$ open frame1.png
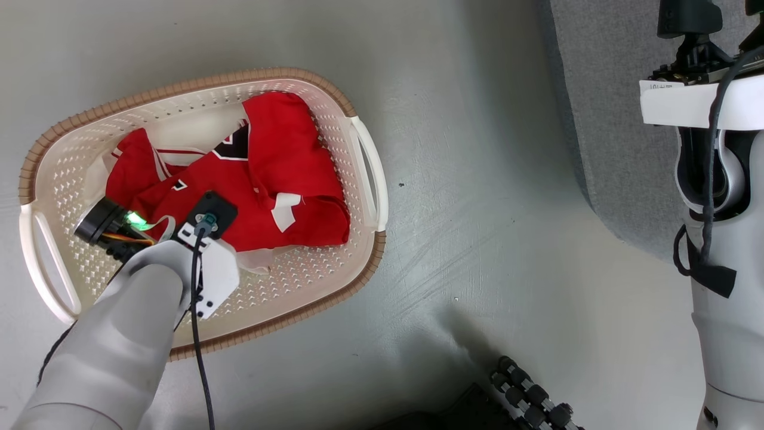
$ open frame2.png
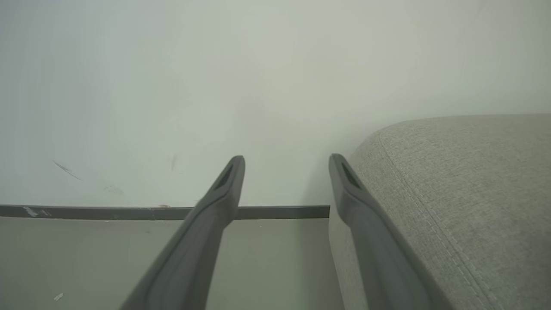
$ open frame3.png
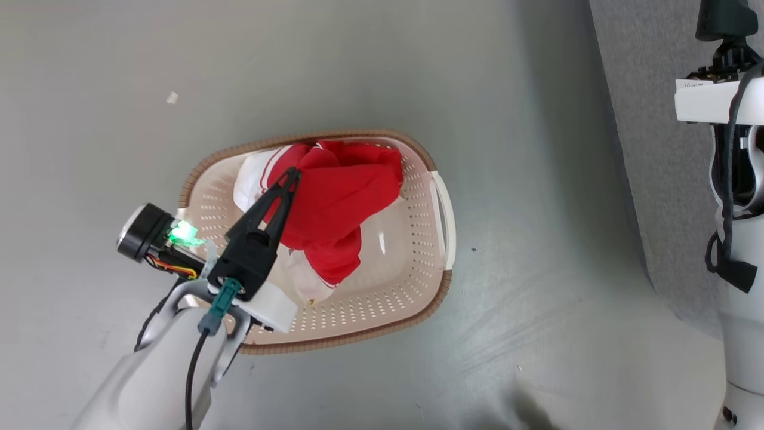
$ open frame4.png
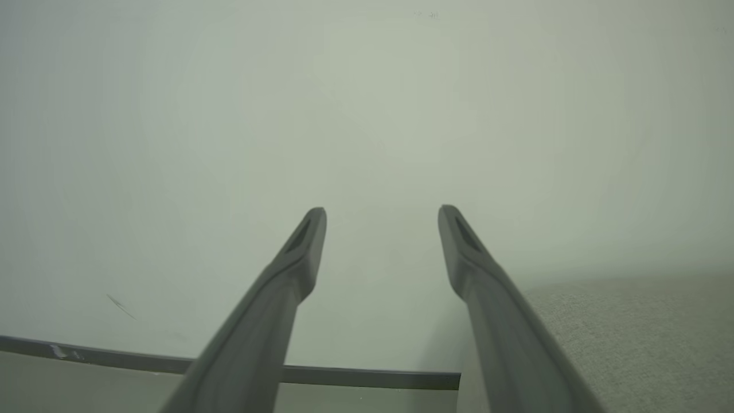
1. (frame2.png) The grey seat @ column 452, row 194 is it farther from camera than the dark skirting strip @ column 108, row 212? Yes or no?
no
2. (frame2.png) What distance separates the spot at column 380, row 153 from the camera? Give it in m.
0.236m, roughly.
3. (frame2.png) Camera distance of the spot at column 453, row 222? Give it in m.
Maybe 0.150m.
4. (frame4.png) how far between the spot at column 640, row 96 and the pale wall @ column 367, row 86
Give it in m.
Somewhere around 0.277m.
